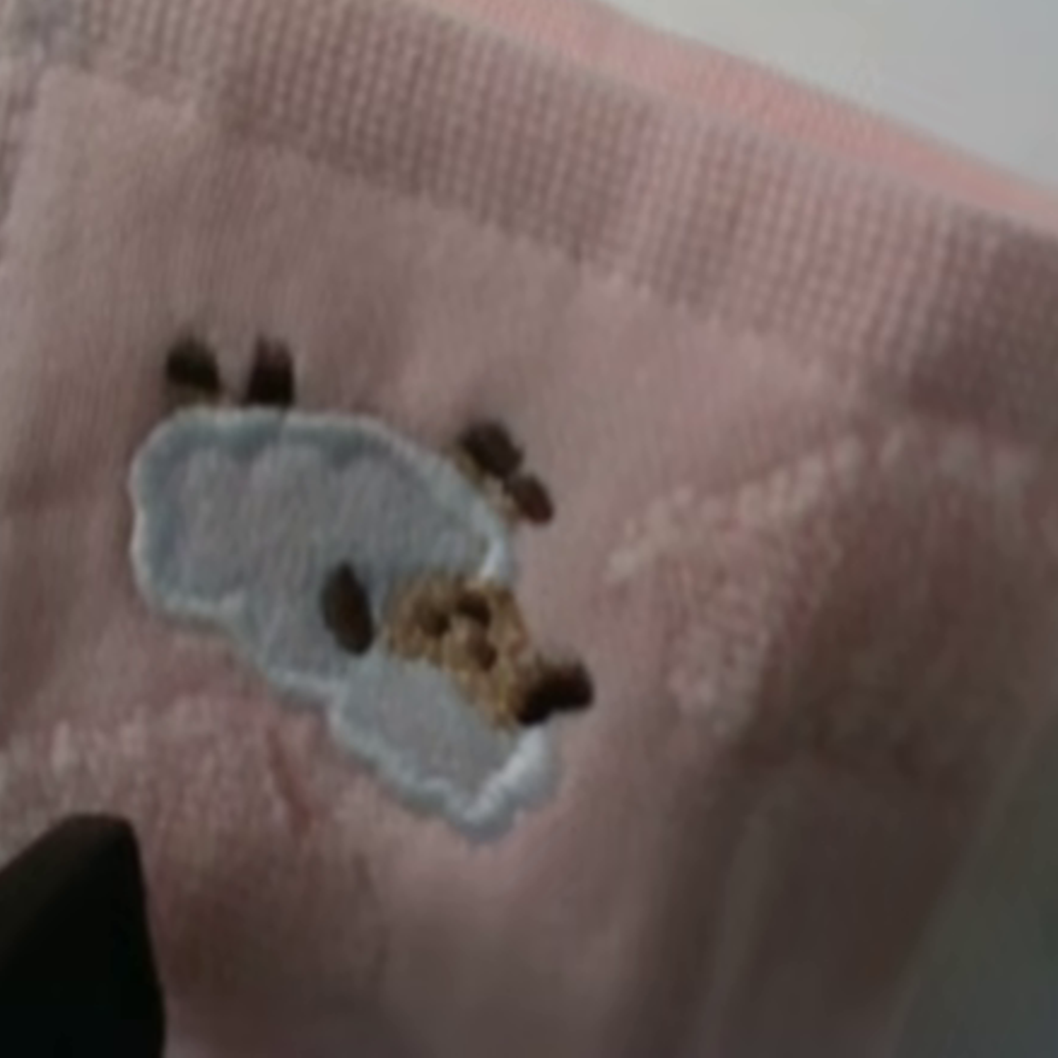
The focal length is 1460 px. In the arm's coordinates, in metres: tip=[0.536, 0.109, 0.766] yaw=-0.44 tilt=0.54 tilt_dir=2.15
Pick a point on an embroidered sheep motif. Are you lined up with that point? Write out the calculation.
Embroidered sheep motif: pixel (365, 608)
Where the gripper would land: (626, 838)
Offset right in the picture ≈ -0.022 m
Offset up in the picture ≈ 0.018 m
Picture right, in the arm's axes = (cos(yaw), sin(yaw)) = (cos(-0.44), sin(-0.44)) = (0.905, -0.426)
Picture up, in the arm's axes = (-sin(yaw), cos(yaw)) = (0.426, 0.905)
Move = offset right × picture right + offset up × picture up = -0.022 × (0.905, -0.426) + 0.018 × (0.426, 0.905) = (-0.012, 0.026) m
Goal = tip + move = (0.536, 0.109) + (-0.012, 0.026) = (0.524, 0.135) m
Length of the move = √((-0.012)² + 0.026²) = 0.029 m
Lined up (within 0.02 m)? 0.029 ≥ 0.02, so no
